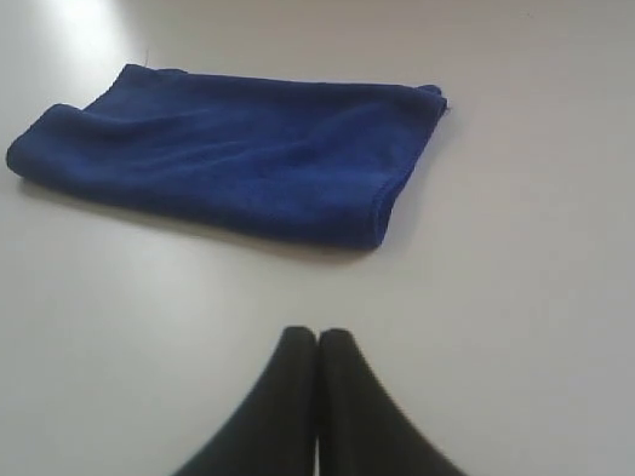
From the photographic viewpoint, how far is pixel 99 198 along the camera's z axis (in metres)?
0.419

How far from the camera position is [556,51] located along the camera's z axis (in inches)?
19.53

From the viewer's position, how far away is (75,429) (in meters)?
0.287

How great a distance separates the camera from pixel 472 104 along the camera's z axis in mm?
451

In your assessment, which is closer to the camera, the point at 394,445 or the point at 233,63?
the point at 394,445

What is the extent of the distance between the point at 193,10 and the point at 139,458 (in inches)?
21.87

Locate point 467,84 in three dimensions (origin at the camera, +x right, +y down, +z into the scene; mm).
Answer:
(120, -123, 475)

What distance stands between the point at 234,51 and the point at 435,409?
0.430 meters

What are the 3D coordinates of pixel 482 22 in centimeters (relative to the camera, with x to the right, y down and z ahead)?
(15.5, -20.3, 55.7)

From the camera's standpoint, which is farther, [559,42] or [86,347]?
[559,42]

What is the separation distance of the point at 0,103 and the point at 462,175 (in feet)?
1.438

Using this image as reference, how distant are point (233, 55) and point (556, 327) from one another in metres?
0.413

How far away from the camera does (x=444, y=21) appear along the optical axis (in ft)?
1.873

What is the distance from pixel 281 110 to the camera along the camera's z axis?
451 mm

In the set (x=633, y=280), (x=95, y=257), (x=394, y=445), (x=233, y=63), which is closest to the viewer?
(x=394, y=445)

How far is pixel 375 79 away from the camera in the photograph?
50.2 centimetres

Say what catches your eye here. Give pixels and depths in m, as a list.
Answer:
- blue towel [232, 156]: 0.417 m

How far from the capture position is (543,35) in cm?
52.0
